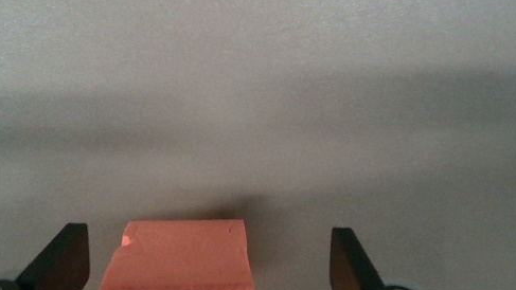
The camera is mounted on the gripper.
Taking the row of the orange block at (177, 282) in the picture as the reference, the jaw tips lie above it.
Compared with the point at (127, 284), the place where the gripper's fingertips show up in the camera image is higher.
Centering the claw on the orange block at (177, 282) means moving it 1 centimetre left and 0 centimetres down.
